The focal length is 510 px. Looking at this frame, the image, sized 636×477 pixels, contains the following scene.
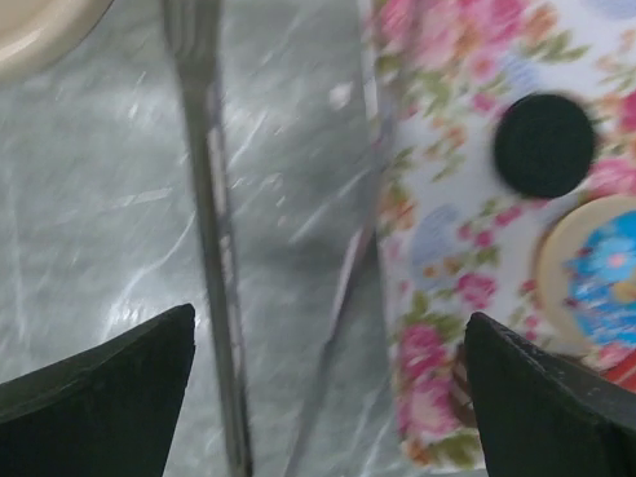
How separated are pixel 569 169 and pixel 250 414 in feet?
0.613

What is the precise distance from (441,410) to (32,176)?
0.713 feet

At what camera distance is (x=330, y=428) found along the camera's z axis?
250 millimetres

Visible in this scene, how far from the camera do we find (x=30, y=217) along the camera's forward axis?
0.229 metres

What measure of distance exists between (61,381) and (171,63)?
0.532 ft

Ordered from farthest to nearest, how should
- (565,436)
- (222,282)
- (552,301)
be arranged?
(222,282)
(552,301)
(565,436)

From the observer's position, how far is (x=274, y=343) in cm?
24.2

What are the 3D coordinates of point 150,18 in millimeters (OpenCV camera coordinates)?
(-69, -90, 216)

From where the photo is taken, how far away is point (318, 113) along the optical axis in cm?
22.4

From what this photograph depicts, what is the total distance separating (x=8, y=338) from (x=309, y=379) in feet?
0.460

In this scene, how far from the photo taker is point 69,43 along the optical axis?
0.211 meters

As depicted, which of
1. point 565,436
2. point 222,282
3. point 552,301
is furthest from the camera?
point 222,282

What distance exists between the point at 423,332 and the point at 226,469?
4.76 inches

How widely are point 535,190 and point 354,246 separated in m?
0.084

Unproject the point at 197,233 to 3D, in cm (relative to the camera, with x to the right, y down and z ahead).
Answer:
(-5.4, -0.2, 23.2)

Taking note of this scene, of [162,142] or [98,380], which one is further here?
[162,142]

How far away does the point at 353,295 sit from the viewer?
239mm

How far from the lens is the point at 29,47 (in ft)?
0.665

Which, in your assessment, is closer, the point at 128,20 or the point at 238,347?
the point at 128,20

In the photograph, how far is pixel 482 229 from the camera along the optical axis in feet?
0.758

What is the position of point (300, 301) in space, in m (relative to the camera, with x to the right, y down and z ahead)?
(-0.008, 0.030, 0.238)

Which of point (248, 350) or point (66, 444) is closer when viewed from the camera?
point (66, 444)

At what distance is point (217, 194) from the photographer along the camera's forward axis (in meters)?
0.229
